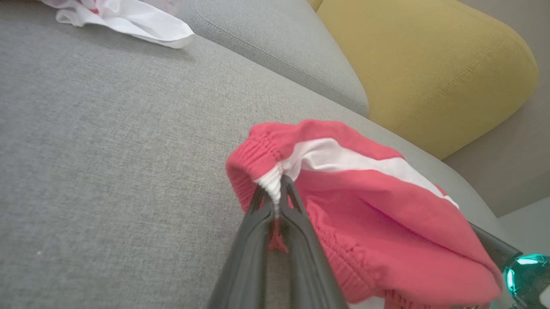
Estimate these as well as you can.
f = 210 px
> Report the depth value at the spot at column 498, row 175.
0.588 meters.
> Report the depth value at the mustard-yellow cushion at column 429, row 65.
0.545 meters.
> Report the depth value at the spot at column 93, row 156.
0.112 meters.
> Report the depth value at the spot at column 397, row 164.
0.155 meters.
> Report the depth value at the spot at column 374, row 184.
0.111 meters.
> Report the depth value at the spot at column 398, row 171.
0.151 meters.
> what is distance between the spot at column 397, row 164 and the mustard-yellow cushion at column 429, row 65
0.572 meters.
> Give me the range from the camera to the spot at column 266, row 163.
0.090 meters.
